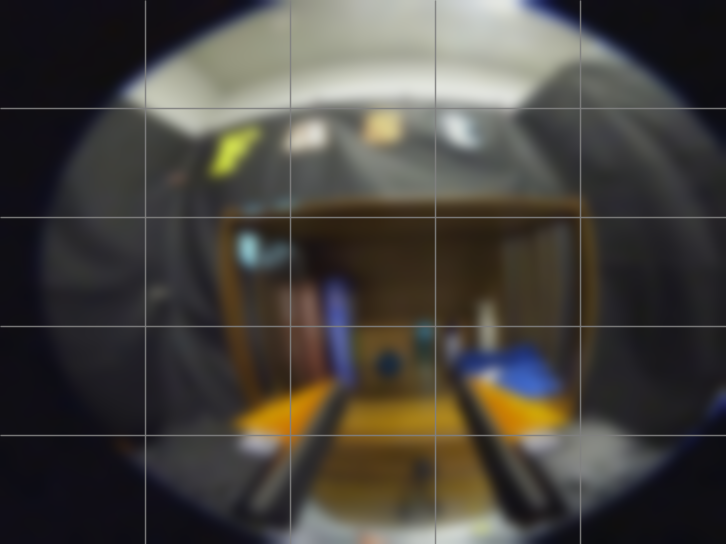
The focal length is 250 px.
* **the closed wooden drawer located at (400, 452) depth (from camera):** 284mm.
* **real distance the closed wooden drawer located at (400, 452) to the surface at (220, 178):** 1251mm.
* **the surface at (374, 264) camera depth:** 671mm.
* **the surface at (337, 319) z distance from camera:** 518mm.
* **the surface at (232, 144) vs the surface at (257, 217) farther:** The surface at (232, 144).
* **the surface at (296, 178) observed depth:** 909mm.
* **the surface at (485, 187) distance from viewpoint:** 873mm.
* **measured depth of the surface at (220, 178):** 919mm.
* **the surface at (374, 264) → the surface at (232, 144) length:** 1020mm.
